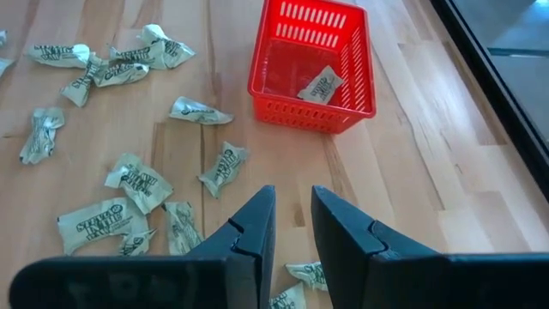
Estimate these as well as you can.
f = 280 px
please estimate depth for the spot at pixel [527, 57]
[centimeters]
186.8 cm
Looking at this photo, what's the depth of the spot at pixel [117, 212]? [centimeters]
21.8 cm
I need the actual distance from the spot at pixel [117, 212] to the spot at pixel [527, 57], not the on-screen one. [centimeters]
256.8 cm
